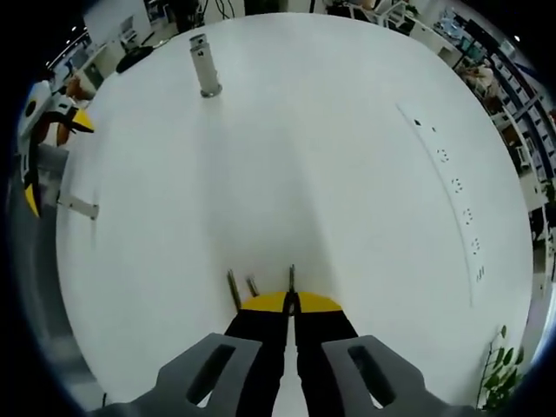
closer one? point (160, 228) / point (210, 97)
Point (160, 228)
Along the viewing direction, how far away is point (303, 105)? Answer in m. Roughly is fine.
Approximately 0.16 m
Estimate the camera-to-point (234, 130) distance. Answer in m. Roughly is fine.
Approximately 0.15 m
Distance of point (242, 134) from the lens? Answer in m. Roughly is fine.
Approximately 0.15 m
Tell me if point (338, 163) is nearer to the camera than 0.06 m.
No
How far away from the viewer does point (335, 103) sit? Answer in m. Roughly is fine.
Approximately 0.17 m
